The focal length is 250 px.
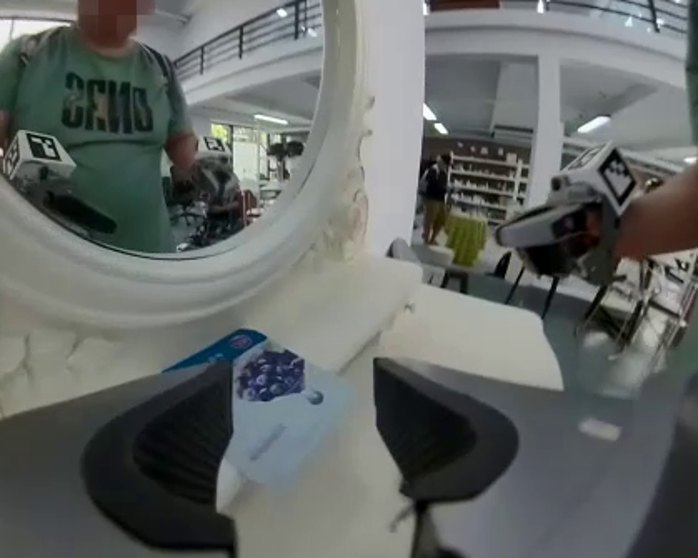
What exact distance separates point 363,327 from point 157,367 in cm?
23.5

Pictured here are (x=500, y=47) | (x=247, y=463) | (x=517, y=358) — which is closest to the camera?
(x=247, y=463)

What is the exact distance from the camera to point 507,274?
106.28 inches

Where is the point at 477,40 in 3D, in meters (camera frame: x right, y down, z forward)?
(1.452, -2.321, 1.811)

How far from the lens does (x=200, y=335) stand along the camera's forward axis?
0.737ft

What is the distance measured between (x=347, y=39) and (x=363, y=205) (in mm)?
296

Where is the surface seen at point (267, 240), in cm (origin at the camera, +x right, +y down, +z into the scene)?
(-9.2, -4.3, 27.2)

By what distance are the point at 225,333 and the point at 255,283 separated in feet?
0.223

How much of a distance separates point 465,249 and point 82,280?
153.89 inches

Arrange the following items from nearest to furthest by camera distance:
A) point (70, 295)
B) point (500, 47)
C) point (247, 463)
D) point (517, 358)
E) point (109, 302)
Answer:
point (70, 295)
point (109, 302)
point (247, 463)
point (517, 358)
point (500, 47)

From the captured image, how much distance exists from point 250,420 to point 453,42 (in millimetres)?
3322

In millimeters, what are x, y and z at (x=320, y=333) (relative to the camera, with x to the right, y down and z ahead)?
(-33, 66, 300)

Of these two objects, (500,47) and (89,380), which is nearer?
(89,380)

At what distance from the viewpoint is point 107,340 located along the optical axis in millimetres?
136

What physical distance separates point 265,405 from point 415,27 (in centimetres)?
114.5

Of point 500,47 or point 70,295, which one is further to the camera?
point 500,47

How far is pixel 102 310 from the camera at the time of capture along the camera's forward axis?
12.0 cm

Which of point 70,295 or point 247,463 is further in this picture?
point 247,463

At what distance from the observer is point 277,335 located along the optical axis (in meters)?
0.283

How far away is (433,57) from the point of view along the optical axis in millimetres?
2190

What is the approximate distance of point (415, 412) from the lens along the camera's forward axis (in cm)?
7.4

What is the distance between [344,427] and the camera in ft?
0.940

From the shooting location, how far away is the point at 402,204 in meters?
0.885
